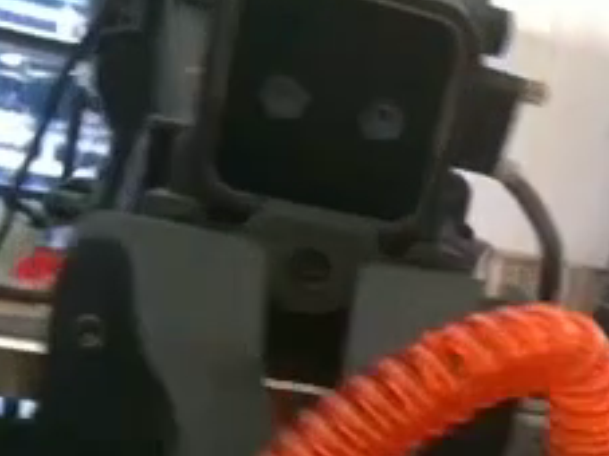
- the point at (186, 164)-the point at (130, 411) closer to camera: The point at (130, 411)
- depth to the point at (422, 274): 14.8 centimeters
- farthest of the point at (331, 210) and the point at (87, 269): The point at (331, 210)
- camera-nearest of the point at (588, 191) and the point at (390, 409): The point at (390, 409)
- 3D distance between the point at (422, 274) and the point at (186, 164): 5.3 centimeters
